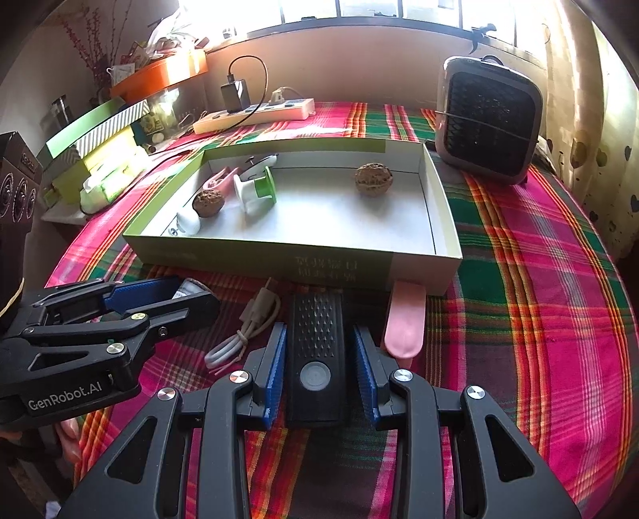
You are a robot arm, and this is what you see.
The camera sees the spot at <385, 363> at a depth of 3 inches.
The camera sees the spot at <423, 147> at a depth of 8 inches.
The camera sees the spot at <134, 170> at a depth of 12 inches.
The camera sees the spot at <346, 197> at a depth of 8 inches.
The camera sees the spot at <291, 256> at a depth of 5 inches.
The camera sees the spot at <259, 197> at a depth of 8 inches.
